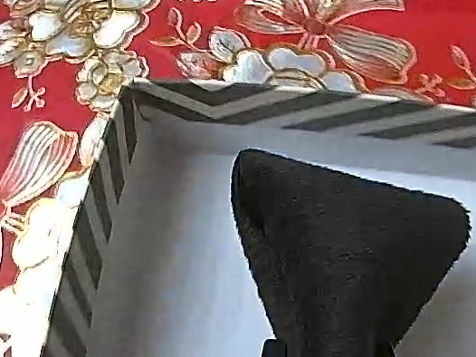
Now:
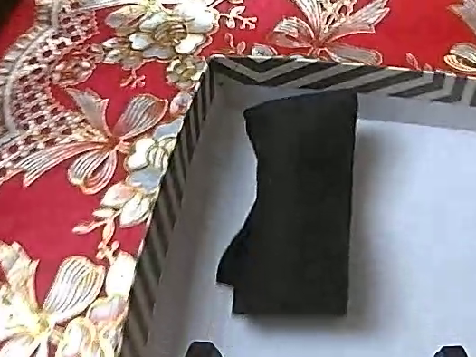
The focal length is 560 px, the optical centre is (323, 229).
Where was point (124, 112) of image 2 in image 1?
[14, 156]
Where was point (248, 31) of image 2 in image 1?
[205, 5]
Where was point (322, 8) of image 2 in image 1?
out of view
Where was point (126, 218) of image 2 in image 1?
[19, 355]
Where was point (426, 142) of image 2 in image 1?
out of view
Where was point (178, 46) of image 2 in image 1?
[98, 34]
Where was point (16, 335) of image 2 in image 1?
out of view
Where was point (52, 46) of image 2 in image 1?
out of view
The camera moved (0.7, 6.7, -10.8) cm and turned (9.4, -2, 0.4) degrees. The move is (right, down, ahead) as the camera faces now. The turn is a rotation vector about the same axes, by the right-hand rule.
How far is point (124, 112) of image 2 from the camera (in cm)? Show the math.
In image 1: (14, 156)
Lens distortion: too large to triangulate
Estimated depth ≈ 28.4 cm
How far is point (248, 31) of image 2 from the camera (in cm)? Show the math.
In image 1: (205, 5)
Lens distortion: too large to triangulate
Estimated depth ≈ 31.9 cm
